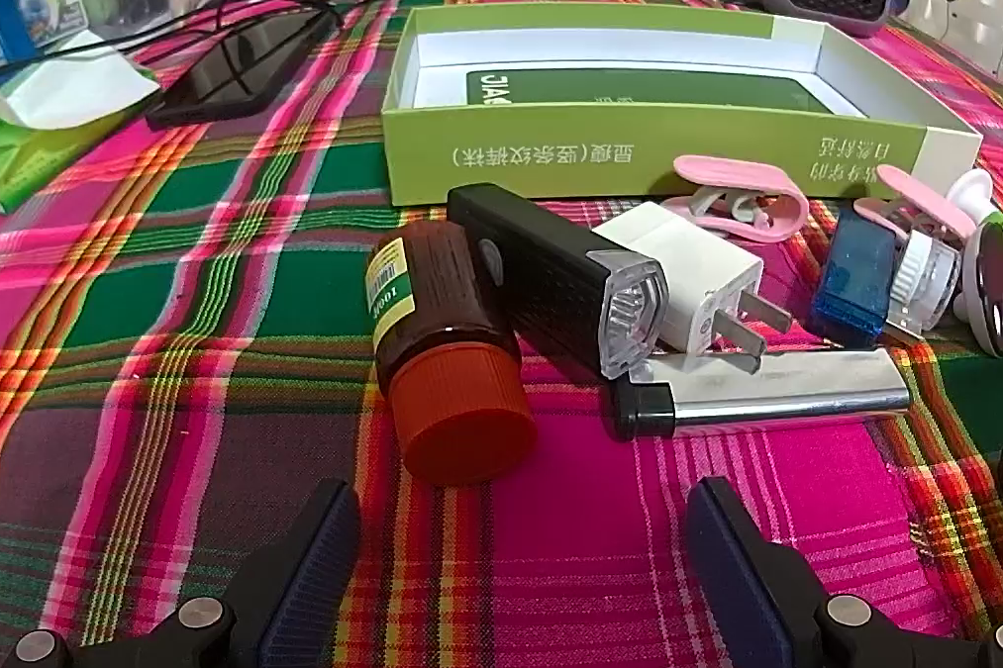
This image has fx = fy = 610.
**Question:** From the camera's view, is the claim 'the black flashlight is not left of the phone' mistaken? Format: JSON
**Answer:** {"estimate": "no"}

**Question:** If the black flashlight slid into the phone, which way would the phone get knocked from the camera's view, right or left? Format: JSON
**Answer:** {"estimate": "left"}

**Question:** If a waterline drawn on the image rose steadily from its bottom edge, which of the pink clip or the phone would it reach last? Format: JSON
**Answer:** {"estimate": "the phone"}

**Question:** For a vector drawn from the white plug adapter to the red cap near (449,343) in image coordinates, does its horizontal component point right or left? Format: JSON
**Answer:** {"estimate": "left"}

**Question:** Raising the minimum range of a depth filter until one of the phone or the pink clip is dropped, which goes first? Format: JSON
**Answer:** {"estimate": "the pink clip"}

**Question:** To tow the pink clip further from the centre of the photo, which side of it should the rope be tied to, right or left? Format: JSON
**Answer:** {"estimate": "right"}

